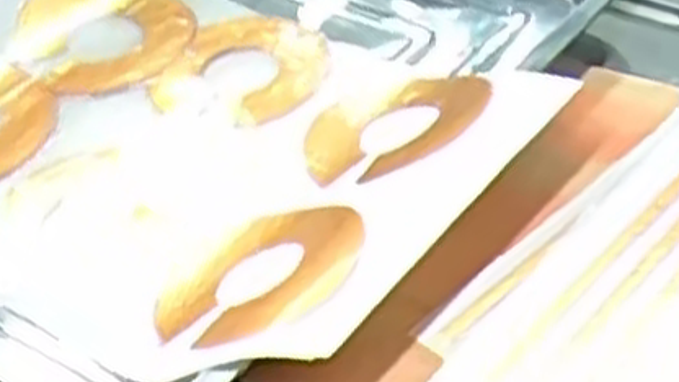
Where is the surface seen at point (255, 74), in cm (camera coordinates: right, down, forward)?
(-3.9, -5.5, 56.6)

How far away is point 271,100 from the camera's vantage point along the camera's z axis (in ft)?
1.825

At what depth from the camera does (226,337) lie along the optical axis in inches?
16.65

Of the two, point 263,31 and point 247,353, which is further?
point 263,31

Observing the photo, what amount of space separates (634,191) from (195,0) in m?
0.272

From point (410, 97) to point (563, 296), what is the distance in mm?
145

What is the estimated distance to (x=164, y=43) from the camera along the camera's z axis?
593 mm

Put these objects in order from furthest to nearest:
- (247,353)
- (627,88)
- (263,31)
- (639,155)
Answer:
(263,31) → (627,88) → (639,155) → (247,353)

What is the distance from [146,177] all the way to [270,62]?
9.3 cm

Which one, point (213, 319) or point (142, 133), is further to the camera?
point (142, 133)

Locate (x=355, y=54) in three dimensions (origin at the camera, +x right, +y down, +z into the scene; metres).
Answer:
(0.008, -0.066, 0.580)

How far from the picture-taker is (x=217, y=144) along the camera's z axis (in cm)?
53.2

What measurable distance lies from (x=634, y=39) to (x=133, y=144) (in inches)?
9.87

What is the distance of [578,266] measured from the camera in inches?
17.07

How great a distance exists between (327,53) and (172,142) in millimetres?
97

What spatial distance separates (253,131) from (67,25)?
4.95 inches

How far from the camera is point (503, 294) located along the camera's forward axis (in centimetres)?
42.9

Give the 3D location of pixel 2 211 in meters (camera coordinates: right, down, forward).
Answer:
(-0.140, 0.009, 0.514)

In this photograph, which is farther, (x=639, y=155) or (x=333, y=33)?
(x=333, y=33)

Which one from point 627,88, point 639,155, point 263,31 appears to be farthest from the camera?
point 263,31

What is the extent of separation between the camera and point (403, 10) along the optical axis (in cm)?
61.8

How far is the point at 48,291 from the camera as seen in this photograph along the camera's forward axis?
1.552 feet

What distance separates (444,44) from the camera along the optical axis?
575mm
